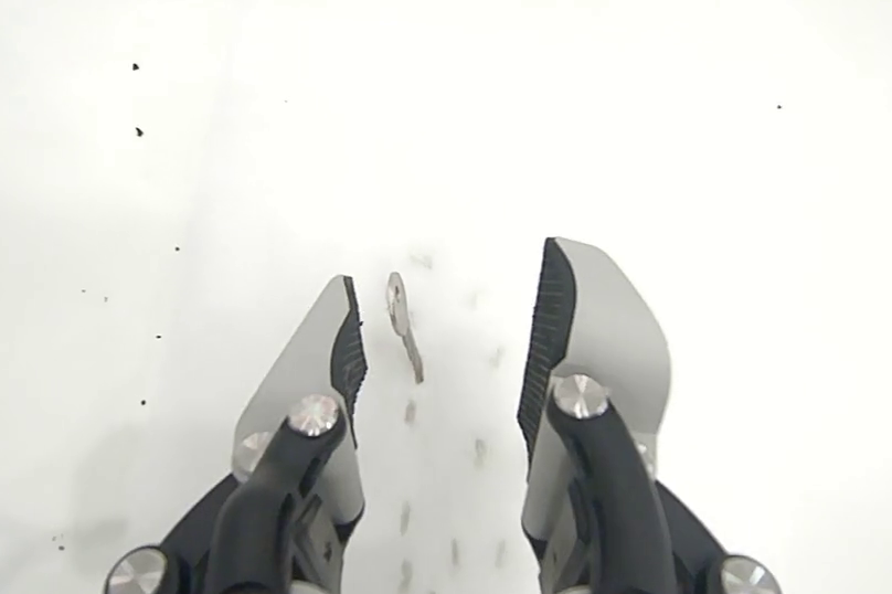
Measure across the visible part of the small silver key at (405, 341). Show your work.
True size ≈ 3.6 cm
Edges: (390, 274), (415, 382)
Size in pixels = √((415 - 390)² + (382 - 274)²) = 111 px
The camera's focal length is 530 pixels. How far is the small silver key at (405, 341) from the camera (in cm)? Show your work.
Distance from the camera = focal length · true size / size in pixels = 530 · 3.6 / 111 = 17.2 cm
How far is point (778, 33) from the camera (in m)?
0.243
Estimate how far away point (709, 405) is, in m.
0.182
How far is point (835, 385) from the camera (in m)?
0.193
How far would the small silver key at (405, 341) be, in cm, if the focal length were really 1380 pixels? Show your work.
Distance from the camera = focal length · true size / size in pixels = 1380 · 3.6 / 111 = 44.8 cm
